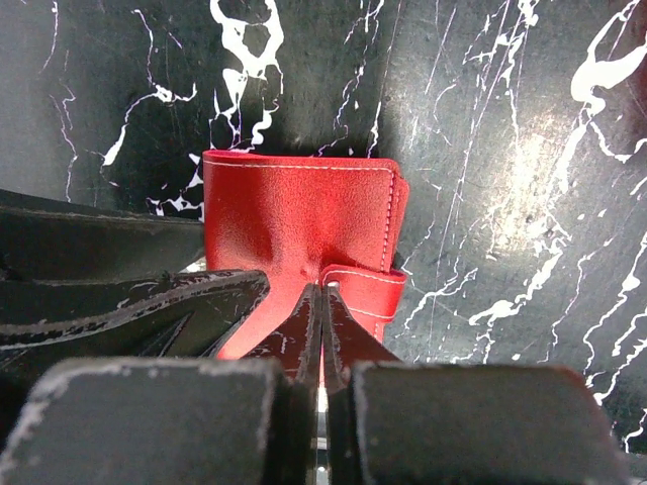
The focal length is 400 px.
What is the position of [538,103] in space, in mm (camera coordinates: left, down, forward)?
(-78, -53, 145)

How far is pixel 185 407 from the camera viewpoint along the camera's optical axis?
32mm

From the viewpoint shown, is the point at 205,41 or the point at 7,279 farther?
the point at 205,41

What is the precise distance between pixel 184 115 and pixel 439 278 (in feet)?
0.411

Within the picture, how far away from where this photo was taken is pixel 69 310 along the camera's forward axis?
84mm

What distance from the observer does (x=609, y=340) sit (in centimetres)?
18.8

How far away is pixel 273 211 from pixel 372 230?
0.125ft

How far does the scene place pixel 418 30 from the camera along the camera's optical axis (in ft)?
0.448

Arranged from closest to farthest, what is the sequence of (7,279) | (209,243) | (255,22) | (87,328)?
1. (87,328)
2. (7,279)
3. (255,22)
4. (209,243)

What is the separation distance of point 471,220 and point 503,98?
48 mm

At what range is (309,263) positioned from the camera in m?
0.157

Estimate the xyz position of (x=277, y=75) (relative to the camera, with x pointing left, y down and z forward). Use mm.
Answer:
(18, -63, 144)

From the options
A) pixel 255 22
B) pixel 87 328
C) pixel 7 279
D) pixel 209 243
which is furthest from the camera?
pixel 209 243

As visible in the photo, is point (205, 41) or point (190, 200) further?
point (190, 200)

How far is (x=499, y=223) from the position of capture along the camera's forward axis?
165 millimetres

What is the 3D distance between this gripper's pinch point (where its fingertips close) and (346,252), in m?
0.020

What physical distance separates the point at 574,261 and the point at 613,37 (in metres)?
0.087

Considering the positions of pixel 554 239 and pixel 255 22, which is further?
pixel 554 239

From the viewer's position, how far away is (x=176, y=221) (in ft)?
0.505

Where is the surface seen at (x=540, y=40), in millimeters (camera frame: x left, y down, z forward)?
(-74, -72, 137)

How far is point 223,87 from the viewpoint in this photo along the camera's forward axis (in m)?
0.146

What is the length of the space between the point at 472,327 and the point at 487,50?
0.391 feet

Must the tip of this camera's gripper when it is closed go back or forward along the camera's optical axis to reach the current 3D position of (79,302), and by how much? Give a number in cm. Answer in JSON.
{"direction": "back", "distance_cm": 6.1}

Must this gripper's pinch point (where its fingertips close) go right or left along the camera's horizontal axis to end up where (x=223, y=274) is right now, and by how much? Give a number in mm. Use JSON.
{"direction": "left", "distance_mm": 33}

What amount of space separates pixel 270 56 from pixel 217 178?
0.048 meters

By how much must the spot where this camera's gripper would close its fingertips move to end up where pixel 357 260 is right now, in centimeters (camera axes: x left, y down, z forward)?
(-1.3, -1.4, 0.5)

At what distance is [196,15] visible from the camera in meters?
0.136
